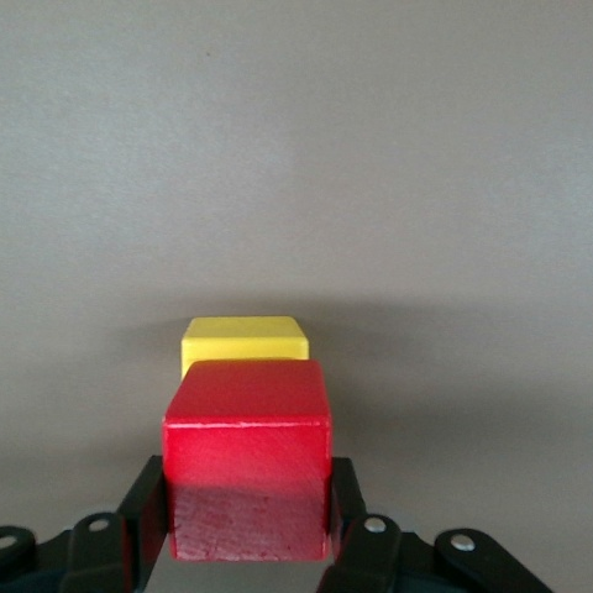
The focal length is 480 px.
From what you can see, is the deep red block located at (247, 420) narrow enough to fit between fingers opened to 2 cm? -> No
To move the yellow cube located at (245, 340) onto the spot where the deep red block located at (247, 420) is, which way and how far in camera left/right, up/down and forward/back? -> Right: 0.4 cm, down: 2.0 cm, back: 4.9 cm
